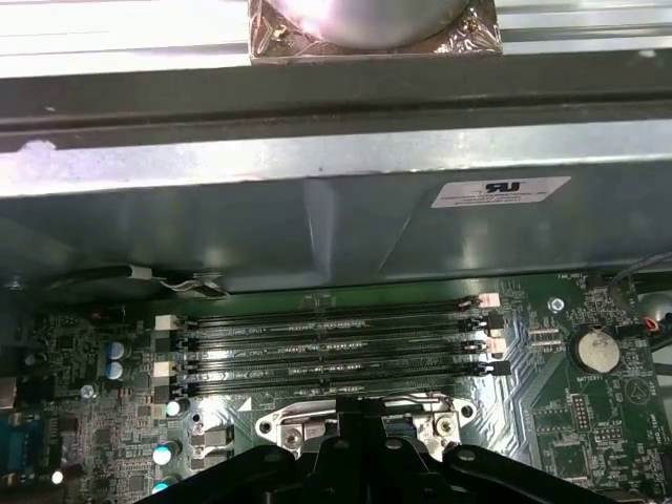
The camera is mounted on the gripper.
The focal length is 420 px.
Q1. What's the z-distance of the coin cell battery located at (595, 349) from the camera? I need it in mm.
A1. 199 mm, roughly.

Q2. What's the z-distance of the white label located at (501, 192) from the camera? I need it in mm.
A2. 104 mm, roughly.

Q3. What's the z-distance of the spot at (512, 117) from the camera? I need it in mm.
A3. 64 mm, roughly.

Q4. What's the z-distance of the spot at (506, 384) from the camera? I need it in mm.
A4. 201 mm, roughly.

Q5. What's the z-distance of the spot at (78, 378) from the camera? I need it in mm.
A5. 198 mm, roughly.

